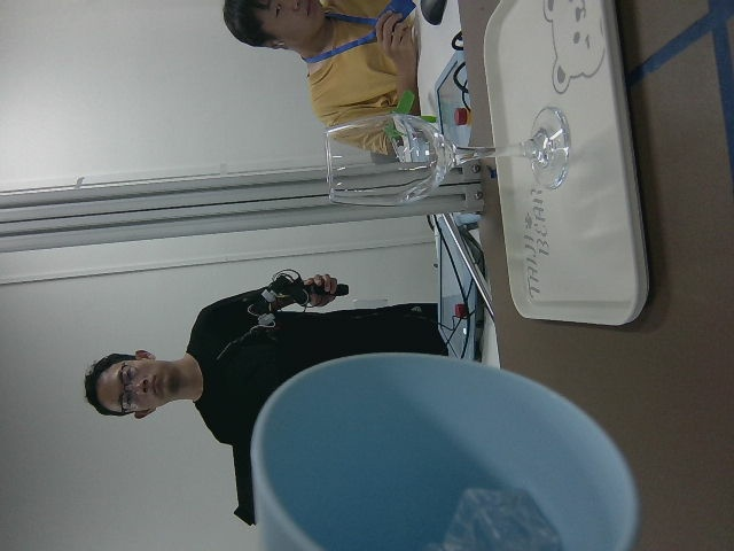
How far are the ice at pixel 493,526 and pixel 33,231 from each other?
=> About 592 millimeters apart.
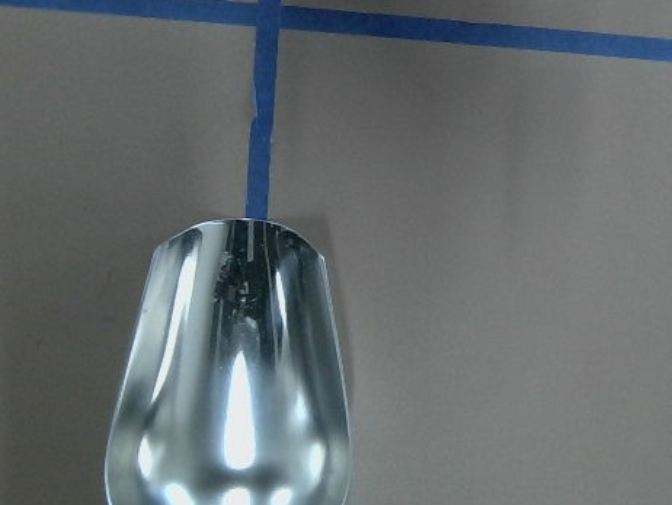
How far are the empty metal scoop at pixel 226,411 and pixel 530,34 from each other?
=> About 211 millimeters apart.
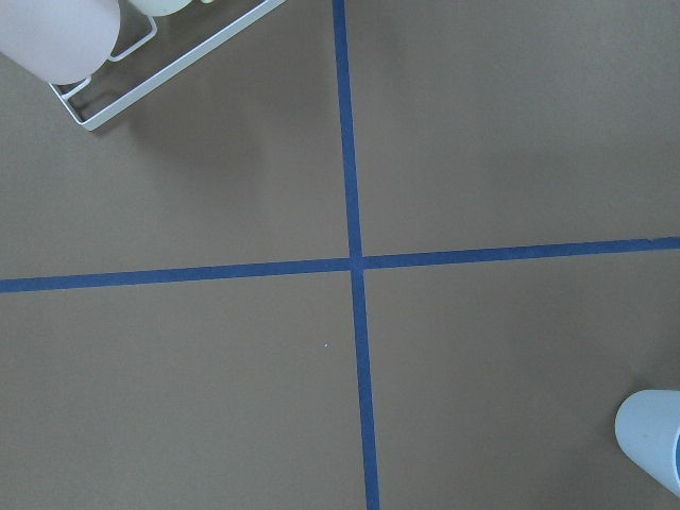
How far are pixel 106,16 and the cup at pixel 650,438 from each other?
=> About 459 millimeters apart.
